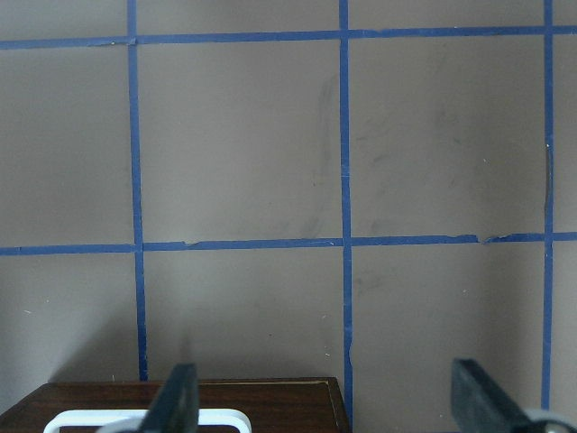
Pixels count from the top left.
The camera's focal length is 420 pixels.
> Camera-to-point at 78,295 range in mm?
496
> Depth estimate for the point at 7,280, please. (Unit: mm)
494
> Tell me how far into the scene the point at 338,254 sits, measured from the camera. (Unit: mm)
494
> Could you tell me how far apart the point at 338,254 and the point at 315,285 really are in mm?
46
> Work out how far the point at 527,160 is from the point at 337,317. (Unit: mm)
291
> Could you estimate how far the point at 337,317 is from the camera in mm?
497
